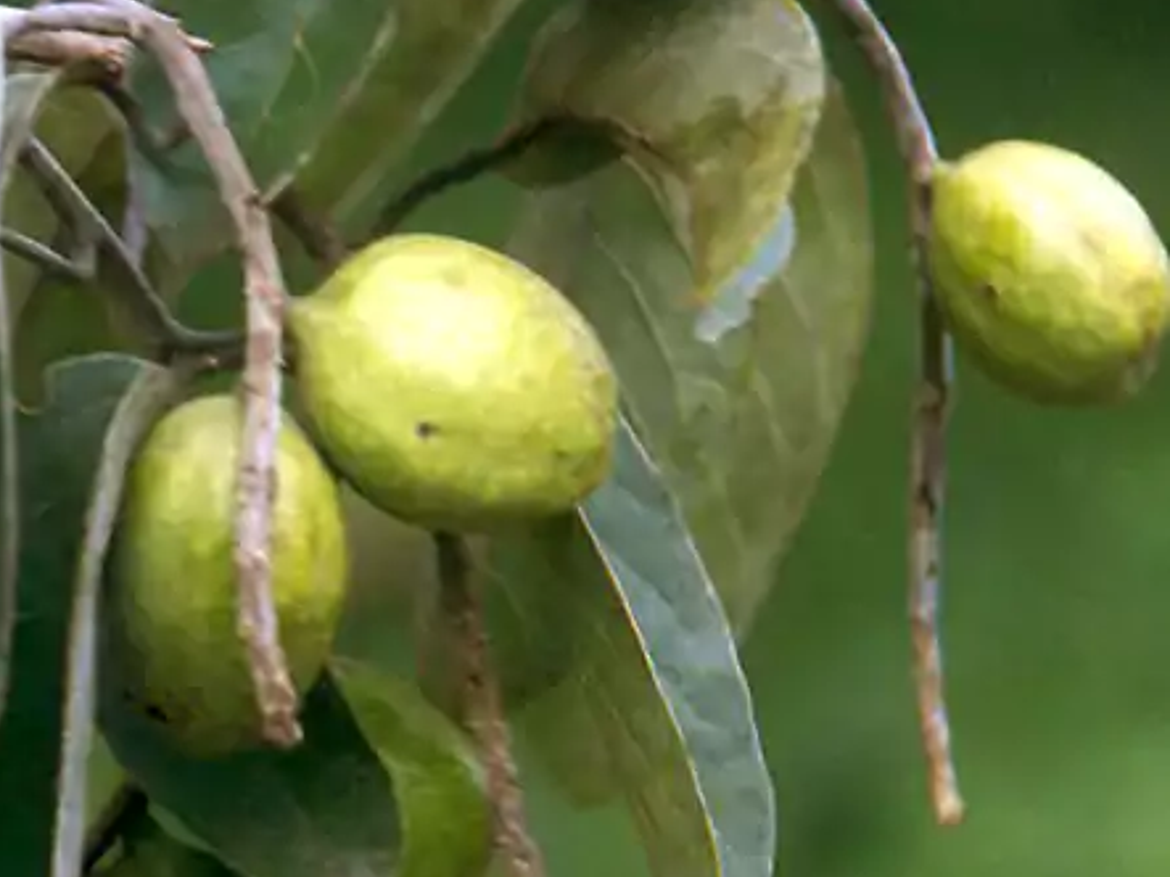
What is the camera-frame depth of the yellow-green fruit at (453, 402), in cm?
48.5
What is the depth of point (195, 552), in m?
0.48
